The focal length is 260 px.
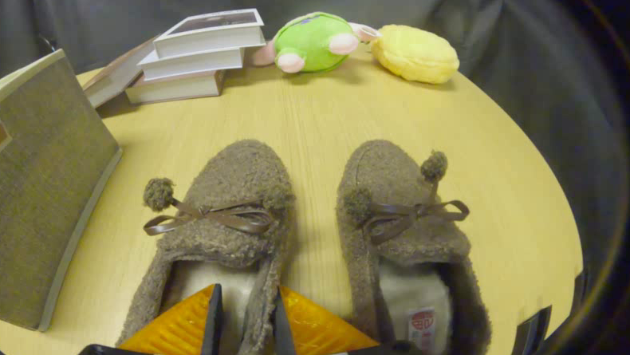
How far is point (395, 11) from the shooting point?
2.030ft

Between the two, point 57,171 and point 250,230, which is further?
point 57,171

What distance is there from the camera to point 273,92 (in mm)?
380

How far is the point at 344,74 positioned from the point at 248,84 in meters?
0.170

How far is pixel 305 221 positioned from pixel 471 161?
24.6cm

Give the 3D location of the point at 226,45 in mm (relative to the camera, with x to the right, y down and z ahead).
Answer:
(-119, -231, 330)

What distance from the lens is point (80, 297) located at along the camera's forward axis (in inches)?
5.49

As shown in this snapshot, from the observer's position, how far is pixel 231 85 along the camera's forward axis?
0.391 m

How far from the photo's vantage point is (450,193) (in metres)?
0.270

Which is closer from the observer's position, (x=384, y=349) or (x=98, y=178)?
(x=384, y=349)

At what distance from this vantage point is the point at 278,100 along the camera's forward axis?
365 millimetres

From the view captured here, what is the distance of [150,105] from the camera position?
352mm

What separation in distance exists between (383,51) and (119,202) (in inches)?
20.00

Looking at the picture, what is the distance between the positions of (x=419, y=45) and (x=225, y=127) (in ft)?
1.251

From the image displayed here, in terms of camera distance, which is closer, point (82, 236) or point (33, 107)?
point (33, 107)

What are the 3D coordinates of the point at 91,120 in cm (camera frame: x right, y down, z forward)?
(-24.2, -7.9, 20.7)

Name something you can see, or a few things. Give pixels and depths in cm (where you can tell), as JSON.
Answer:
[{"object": "storage box", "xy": [4, 198]}, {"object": "wooden table", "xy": [307, 114], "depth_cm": 34.3}, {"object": "yellow plush toy", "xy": [415, 54], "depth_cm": 39.8}, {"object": "green plush toy", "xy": [315, 42], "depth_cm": 36.4}]

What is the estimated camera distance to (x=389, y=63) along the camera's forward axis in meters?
0.439
